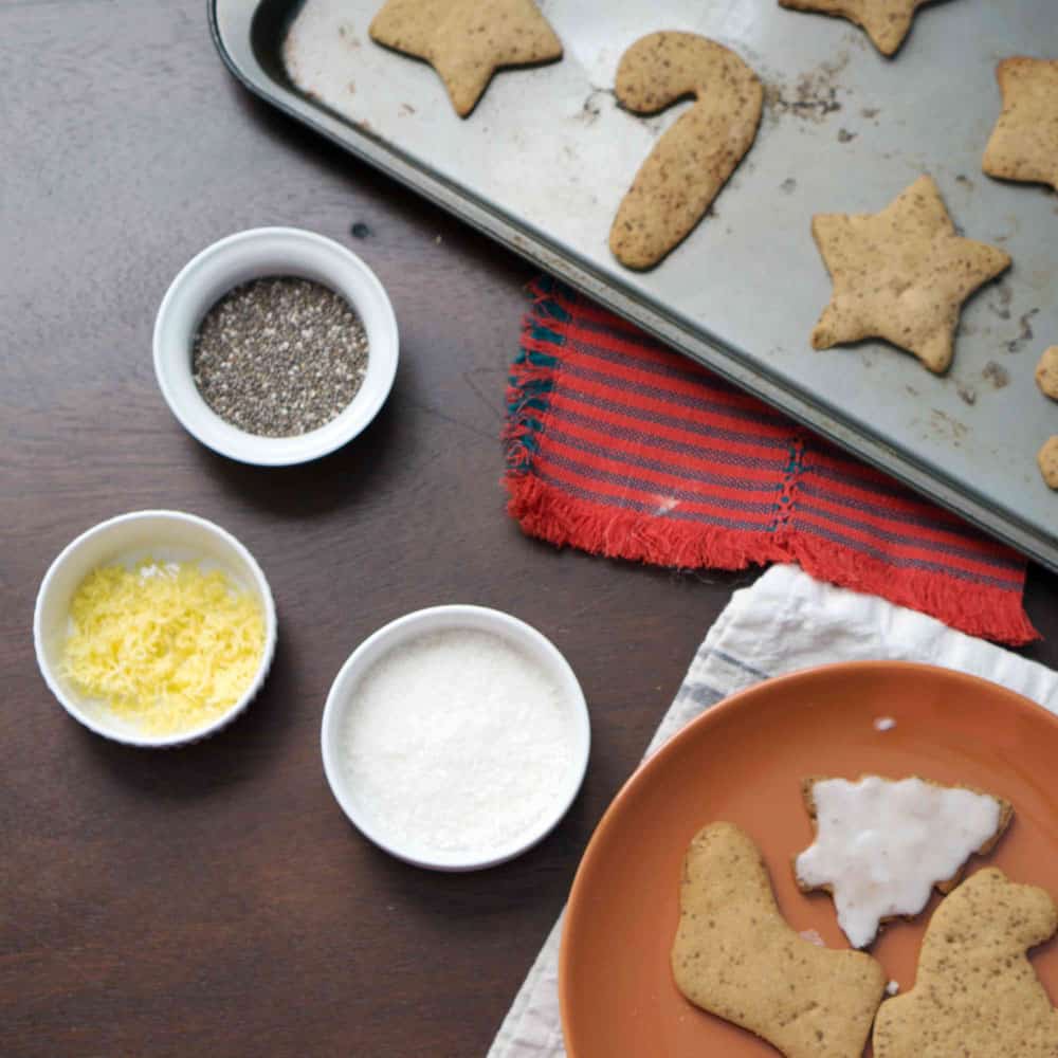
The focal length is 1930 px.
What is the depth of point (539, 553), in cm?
65.9
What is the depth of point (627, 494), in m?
0.66
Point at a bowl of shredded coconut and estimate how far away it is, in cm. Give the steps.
Pixel: (455, 736)
Edge pixels: (328, 781), (582, 694)
Size in pixels = √((582 − 328)² + (781 − 694)²) = 268 px
Real size ≈ 8.8 cm
Distance from the camera = focal length × real size / size in pixels = 1930 × 8.8 / 268 = 63.4 cm
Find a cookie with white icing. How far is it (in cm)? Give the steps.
Pixel: (891, 845)
Edge pixels: (796, 875), (1011, 807)
Size in pixels = √((1011 − 796)² + (875 − 807)²) = 225 px
Real size ≈ 7.2 cm
Distance from the camera = focal length × real size / size in pixels = 1930 × 7.2 / 225 = 61.8 cm
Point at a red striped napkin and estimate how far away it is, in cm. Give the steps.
Pixel: (722, 477)
Edge pixels: (510, 384), (1035, 630)
Size in pixels = √((1035 − 510)² + (630 − 384)²) = 580 px
Real size ≈ 19.7 cm
Distance from the camera = focal length × real size / size in pixels = 1930 × 19.7 / 580 = 65.6 cm
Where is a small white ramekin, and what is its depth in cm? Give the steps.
Pixel: (414, 633)
Edge pixels: (346, 815), (553, 645)
Size in pixels = √((553 − 346)² + (815 − 645)²) = 268 px
Real size ≈ 8.7 cm
Distance from the camera = focal length × real size / size in pixels = 1930 × 8.7 / 268 = 62.7 cm
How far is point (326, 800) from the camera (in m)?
0.64
